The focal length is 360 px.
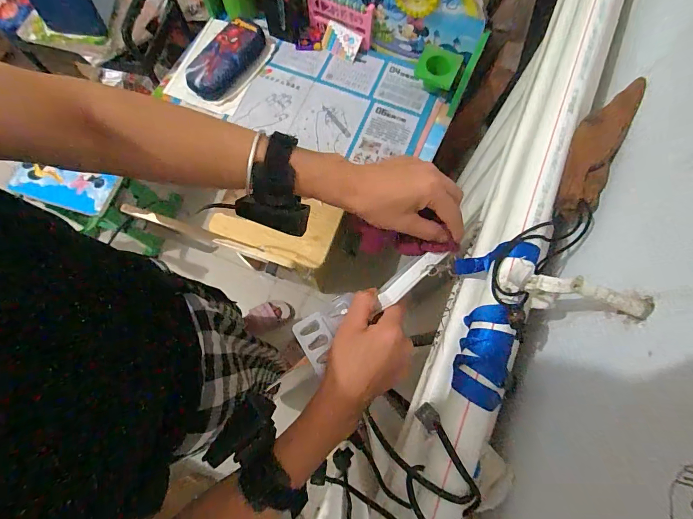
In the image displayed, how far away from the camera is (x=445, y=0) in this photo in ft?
2.370

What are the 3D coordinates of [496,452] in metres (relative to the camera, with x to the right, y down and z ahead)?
(0.122, 0.157, 0.288)

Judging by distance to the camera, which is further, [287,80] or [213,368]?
[287,80]

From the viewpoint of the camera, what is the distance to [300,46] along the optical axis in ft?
2.931

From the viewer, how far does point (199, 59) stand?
2.727ft

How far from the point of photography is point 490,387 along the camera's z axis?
25.2 cm

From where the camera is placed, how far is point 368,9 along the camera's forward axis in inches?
31.80

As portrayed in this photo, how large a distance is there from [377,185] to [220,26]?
841 millimetres

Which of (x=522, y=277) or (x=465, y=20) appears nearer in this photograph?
(x=522, y=277)

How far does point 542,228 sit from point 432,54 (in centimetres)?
70.2

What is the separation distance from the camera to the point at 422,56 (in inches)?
32.99

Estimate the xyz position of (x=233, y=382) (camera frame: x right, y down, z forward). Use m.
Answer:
(-0.158, 0.171, 0.496)

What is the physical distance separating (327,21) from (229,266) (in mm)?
840

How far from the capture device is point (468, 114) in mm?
839

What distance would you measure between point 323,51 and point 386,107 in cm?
22.4

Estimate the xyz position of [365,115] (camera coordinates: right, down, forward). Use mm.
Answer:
(46, -350, 861)

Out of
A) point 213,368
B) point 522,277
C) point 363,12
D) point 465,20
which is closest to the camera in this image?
point 522,277

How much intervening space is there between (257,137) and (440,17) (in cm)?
67.2

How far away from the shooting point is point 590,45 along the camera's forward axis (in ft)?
1.092

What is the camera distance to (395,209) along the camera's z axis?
1.084 feet

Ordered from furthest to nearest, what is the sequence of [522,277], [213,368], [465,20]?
[465,20]
[213,368]
[522,277]

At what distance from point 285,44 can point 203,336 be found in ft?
2.586
